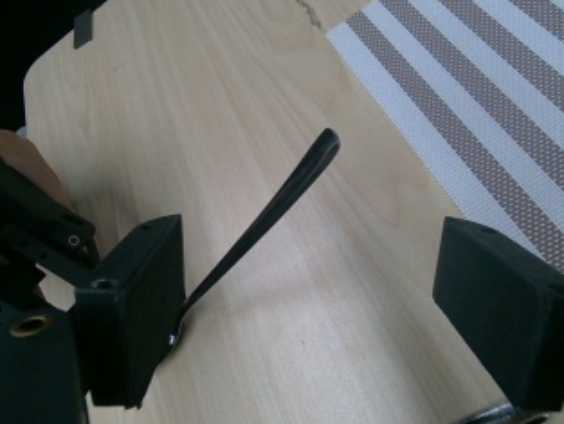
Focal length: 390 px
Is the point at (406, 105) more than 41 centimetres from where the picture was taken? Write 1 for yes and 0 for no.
0
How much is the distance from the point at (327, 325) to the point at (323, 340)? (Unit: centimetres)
0.7
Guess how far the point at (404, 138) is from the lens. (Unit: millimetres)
202
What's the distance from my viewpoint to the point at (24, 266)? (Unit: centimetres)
20.8
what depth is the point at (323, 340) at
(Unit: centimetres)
18.4
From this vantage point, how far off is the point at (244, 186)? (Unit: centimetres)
23.3
